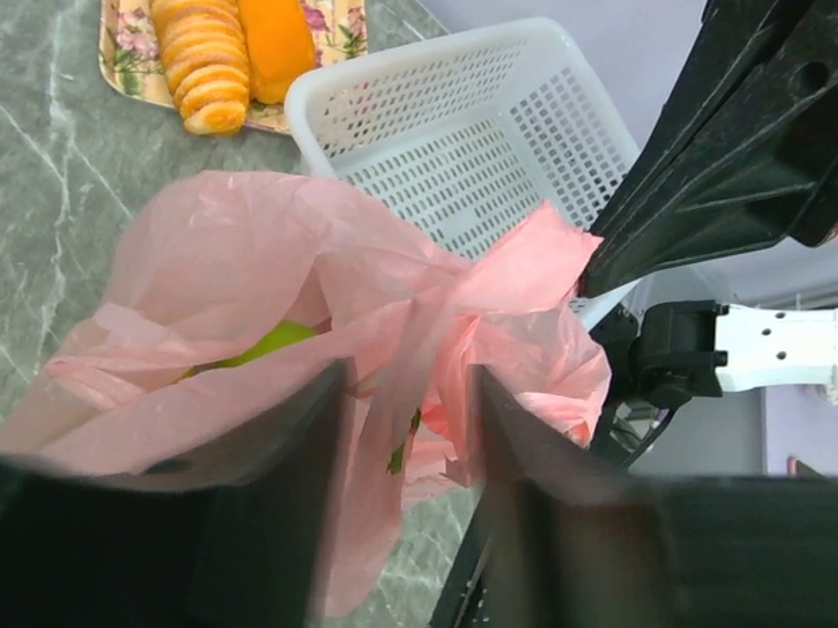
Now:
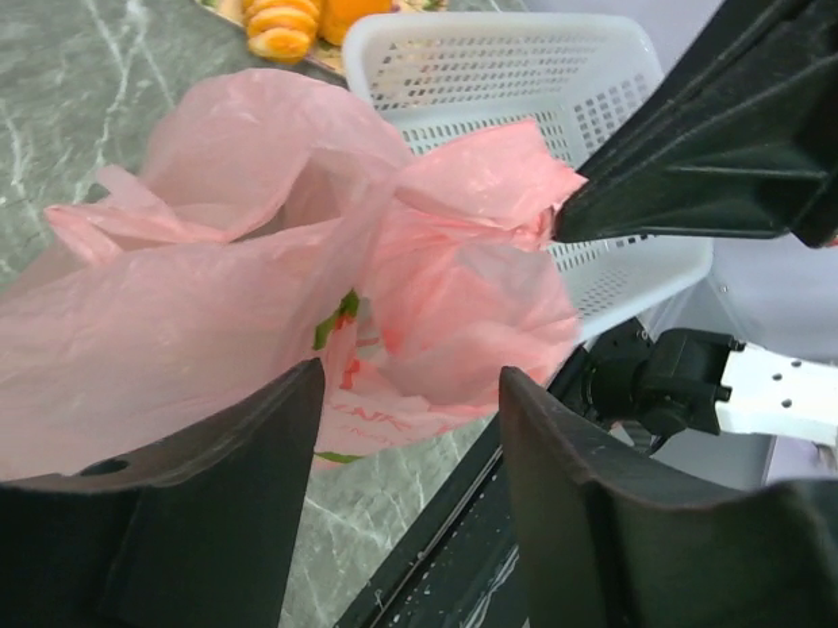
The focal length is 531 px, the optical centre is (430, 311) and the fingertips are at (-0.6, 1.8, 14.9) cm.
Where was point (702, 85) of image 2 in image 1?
[692, 133]
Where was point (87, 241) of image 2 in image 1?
[94, 385]
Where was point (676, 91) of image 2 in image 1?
[669, 141]
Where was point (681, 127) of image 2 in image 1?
[684, 177]
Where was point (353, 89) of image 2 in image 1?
[302, 147]
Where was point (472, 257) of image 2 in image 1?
[503, 325]
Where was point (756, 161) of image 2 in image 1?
[749, 186]
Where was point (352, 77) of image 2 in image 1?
[298, 136]
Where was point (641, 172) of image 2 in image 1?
[653, 222]
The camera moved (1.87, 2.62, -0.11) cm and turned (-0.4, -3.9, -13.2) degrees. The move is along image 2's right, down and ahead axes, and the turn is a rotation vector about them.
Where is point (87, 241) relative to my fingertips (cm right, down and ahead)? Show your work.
Match in image 1: (94, 385)
Lens distortion: small
Without the rotation = (94, 385) rotated by (0.4, 3.9, 13.2) degrees = (135, 307)
Shift in y = 307 - 241 = 66 px
Pixels from centre = 307 - 311 = -4 px
Depth = (focal length * move down - pixels from centre * move ahead) / shift = (531 * 2.62 - (-4) * (-0.11)) / 66 = (1391.22 - 0.44) / 66 = 1390.78 / 66 = 21.1 cm
Right of the camera ≈ -13.8 cm
Down from the camera ≈ -2.8 cm
Offset = (right, down, depth) - fingertips = (-13.8, -2.8, 21.1) - (-0.6, 1.8, 14.9) = (-13.2, -4.6, 6.2) cm
Would closing now pinch that exact spot? no
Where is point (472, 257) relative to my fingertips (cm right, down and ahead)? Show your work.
Match in image 1: (503, 325)
Lens distortion: small
Without the rotation = (503, 325) rotated by (0.4, 3.9, 13.2) degrees = (535, 342)
Shift in y = 342 - 257 = 85 px
Pixels from centre = 342 - 311 = 31 px
Depth = (focal length * move down - pixels from centre * move ahead) / shift = (531 * 2.62 - 31 * (-0.11)) / 85 = (1391.22 - (-3.41)) / 85 = 1394.63 / 85 = 16.4 cm
Right of the camera = (x - centre x) * depth / focal length = (472 - 430) * 16.4 / 531 = 1.3 cm
Down from the camera = (y - centre y) * depth / focal length = (257 - 311) * 16.4 / 531 = -1.7 cm
Offset = (right, down, depth) - fingertips = (1.3, -1.7, 16.4) - (-0.6, 1.8, 14.9) = (1.9, -3.5, 1.5) cm
Would closing now pinch that exact spot? no
